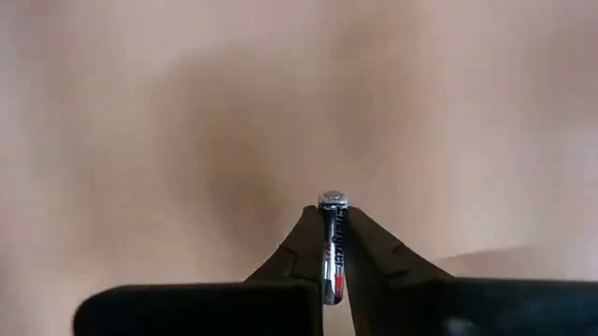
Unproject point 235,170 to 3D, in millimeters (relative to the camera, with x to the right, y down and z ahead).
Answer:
(-29, 1, 126)

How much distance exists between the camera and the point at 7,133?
0.12 metres

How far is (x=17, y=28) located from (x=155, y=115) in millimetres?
59

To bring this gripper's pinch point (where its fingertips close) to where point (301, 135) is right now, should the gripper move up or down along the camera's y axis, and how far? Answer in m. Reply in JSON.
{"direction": "up", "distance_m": 0.032}

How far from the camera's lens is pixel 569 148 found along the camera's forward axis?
129mm

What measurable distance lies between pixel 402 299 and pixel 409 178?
0.09 m

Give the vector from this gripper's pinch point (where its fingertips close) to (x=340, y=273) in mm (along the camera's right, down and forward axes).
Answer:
(0, 13, -17)

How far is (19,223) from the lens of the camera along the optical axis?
0.13 m

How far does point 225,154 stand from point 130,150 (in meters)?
0.04

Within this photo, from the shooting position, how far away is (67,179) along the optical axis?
12.4cm

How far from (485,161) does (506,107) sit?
2.4 cm

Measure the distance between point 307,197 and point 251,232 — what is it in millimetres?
29

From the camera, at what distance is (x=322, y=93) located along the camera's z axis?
12.2cm

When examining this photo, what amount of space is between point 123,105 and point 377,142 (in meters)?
0.10

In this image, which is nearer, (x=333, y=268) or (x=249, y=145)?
(x=333, y=268)

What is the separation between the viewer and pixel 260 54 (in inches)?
4.67

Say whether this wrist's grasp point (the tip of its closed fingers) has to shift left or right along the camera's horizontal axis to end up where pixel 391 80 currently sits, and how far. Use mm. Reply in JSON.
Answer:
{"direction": "right", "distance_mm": 24}

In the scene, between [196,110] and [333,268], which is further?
[196,110]

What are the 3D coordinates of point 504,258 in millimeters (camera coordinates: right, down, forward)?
(90, 41, 137)

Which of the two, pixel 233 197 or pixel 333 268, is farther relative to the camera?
pixel 233 197

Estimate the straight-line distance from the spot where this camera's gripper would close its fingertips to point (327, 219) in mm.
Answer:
16

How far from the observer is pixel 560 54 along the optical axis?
122mm

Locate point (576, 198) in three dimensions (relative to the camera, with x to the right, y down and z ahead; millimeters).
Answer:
(120, 13, 133)

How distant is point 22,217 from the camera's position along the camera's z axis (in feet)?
0.41

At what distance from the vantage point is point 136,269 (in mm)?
132
